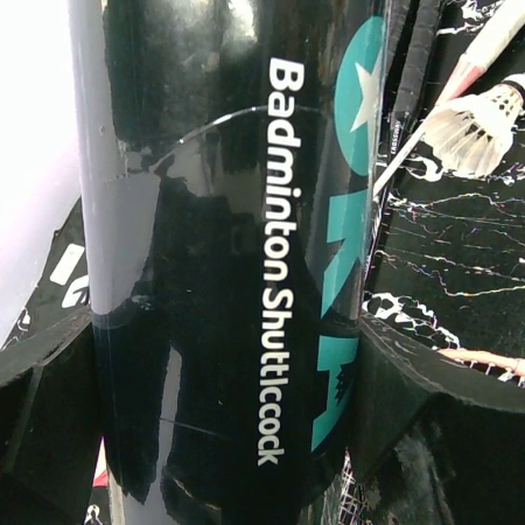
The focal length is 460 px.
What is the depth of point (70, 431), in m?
0.105
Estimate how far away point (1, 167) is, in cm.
63.1
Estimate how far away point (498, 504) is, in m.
0.061
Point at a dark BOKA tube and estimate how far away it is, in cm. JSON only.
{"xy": [230, 86], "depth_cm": 7.7}
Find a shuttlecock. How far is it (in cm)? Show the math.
Position in the image: (468, 134)
Edge pixels: (471, 94), (499, 162)
Span in pixels = √((499 − 471)² + (162 − 94)²) = 74 px
Physical span ≈ 5.6 cm
Depth = focal length × physical span / span in pixels = 460 × 5.6 / 74 = 34.8 cm
